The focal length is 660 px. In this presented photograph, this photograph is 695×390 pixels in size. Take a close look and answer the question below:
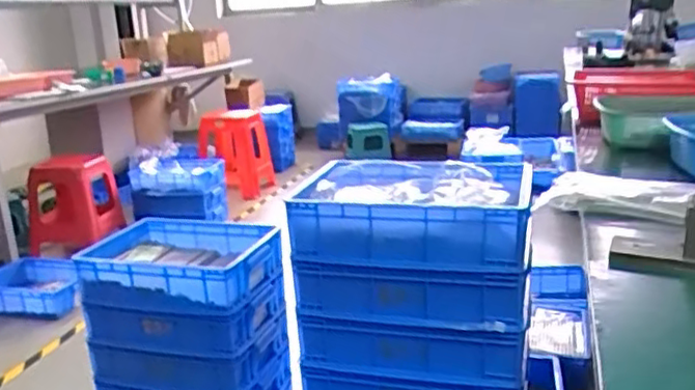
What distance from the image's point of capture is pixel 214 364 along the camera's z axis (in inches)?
57.25

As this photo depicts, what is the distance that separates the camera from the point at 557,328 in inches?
73.61

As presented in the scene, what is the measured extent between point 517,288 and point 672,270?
0.371m

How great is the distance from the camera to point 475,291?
106.7 centimetres

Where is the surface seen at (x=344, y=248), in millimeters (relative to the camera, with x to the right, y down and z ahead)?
(-4, 90, 1115)

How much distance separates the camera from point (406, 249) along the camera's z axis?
1.081m

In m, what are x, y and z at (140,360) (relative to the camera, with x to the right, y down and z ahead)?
(-0.467, 0.374, 1.491)

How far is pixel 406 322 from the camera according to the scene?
1119 millimetres

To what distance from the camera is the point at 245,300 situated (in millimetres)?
1453

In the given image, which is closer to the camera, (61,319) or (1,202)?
(61,319)

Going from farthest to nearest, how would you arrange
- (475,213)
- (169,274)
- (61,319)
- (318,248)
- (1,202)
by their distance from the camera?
(1,202)
(61,319)
(169,274)
(318,248)
(475,213)

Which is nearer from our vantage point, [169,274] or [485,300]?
[485,300]

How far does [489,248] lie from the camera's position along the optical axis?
103.5 centimetres

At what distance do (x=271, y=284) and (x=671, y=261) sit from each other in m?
1.032

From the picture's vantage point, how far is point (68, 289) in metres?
2.395

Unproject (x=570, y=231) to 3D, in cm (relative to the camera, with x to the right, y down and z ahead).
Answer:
(89.7, 14.8, 266.1)

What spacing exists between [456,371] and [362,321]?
0.181m

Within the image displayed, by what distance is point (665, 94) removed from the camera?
1.259 m

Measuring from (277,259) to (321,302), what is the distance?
464 mm

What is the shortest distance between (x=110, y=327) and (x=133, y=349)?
71 mm

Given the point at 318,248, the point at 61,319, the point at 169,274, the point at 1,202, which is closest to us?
the point at 318,248

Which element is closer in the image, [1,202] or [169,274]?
[169,274]

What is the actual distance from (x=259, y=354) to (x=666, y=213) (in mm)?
999
